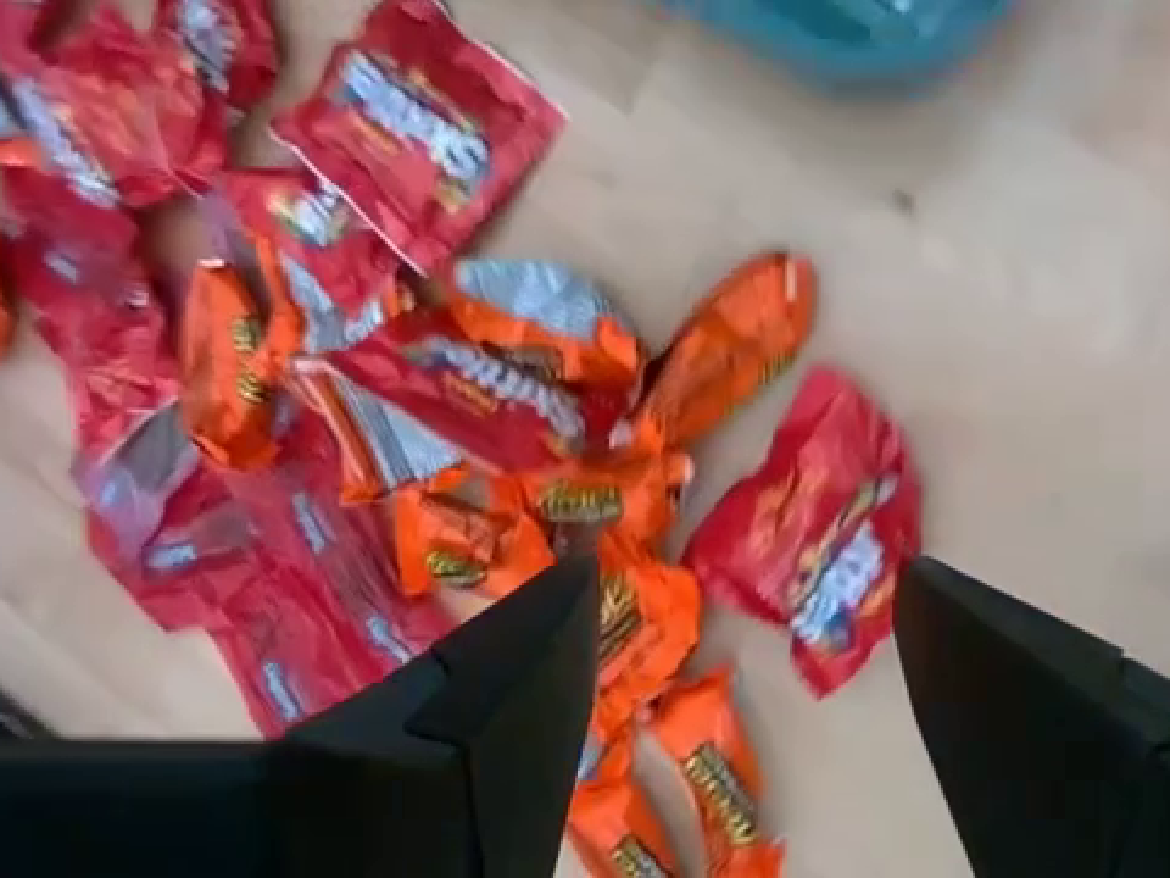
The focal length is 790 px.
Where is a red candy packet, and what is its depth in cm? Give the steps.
Pixel: (803, 545)
Endpoints: (765, 618), (900, 433)
Size in pixels = √((900 − 765)² + (618 − 433)²) = 229 px
True size ≈ 6.9 cm
Distance = focal length × true size / size in pixels = 790 × 6.9 / 229 = 23.8 cm
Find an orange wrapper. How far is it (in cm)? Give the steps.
Pixel: (700, 732)
Endpoints: (689, 791), (759, 769)
Size in pixels = √((759 − 689)² + (791 − 769)²) = 73 px
True size ≈ 2.4 cm
Distance = focal length × true size / size in pixels = 790 × 2.4 / 73 = 26.0 cm
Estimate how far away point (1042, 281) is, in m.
0.22
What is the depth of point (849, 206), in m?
0.23
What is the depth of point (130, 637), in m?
0.35
